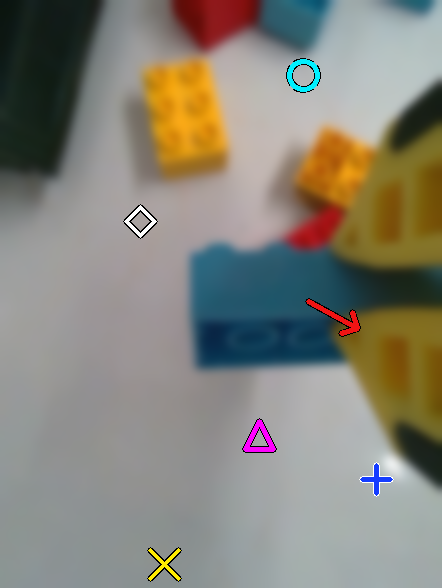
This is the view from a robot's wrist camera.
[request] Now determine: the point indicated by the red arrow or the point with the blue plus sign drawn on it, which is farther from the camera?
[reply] the point with the blue plus sign drawn on it
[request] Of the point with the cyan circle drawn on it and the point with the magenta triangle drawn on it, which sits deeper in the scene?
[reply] the point with the cyan circle drawn on it
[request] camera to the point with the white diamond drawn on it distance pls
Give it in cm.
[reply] 18 cm
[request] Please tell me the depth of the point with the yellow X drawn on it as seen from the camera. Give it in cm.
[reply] 15 cm
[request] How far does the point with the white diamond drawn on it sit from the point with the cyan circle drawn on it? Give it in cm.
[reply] 12 cm
